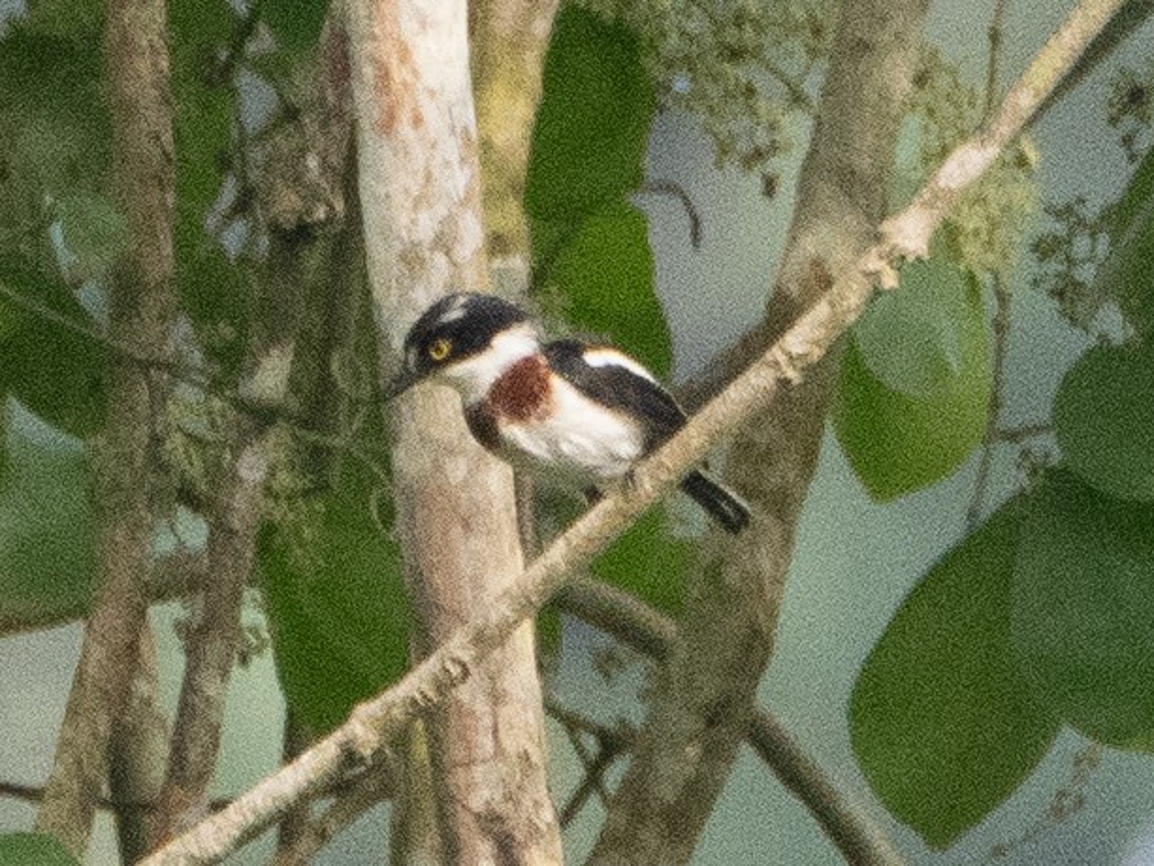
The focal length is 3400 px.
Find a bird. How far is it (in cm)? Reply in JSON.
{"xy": [552, 398], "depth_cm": 79.2}
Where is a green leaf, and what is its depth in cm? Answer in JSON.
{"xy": [951, 695], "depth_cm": 89.0}
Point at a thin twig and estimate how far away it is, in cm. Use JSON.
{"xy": [993, 405], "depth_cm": 96.3}
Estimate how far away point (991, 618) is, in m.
0.885
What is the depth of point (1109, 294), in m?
0.811
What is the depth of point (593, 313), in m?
0.952
